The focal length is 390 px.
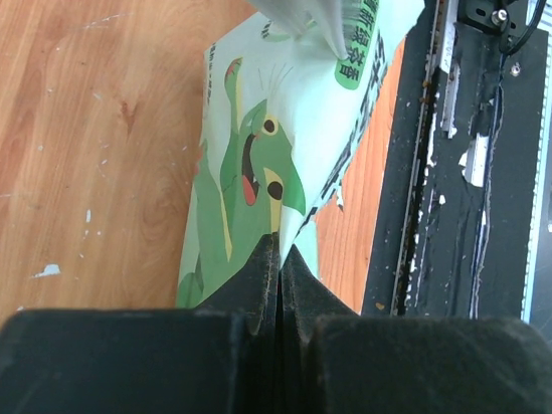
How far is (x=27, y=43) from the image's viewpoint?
260mm

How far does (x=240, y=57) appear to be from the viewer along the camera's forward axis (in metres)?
0.193

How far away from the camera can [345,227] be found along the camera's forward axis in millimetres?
311

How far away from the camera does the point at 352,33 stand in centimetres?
14.6

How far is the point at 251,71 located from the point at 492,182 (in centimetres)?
27.1

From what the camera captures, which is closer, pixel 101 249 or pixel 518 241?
pixel 101 249

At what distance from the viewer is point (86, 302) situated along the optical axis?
0.260 metres

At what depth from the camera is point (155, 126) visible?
10.96 inches

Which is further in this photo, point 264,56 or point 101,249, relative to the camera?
point 101,249

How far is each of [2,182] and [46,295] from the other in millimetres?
78

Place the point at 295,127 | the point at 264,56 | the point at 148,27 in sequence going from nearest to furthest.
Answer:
the point at 295,127
the point at 264,56
the point at 148,27

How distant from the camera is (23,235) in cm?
25.3

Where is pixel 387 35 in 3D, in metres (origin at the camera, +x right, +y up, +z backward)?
(0.050, 0.076, -0.171)

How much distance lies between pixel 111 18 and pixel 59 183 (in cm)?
12.2

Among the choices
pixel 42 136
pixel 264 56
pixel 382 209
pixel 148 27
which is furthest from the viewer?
pixel 382 209

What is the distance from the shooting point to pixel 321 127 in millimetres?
134

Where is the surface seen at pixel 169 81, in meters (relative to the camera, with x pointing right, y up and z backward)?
(-0.077, 0.091, -0.282)

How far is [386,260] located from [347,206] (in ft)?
0.221

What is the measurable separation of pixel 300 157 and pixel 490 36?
1.108 ft

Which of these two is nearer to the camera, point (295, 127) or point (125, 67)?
point (295, 127)

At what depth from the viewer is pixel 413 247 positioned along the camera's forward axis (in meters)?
0.329

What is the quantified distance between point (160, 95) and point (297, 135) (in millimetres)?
184

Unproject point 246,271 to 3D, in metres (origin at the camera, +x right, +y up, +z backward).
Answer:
(-0.008, -0.017, -0.107)
